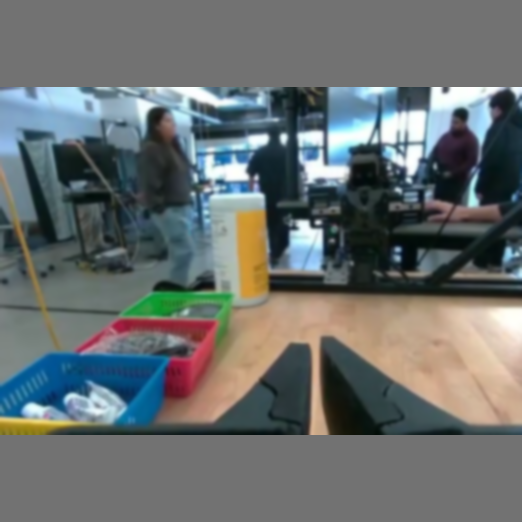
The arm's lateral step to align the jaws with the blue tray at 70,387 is 256 mm left.
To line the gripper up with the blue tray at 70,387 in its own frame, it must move 195 mm down.
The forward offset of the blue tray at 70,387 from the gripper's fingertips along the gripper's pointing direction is 250 mm.
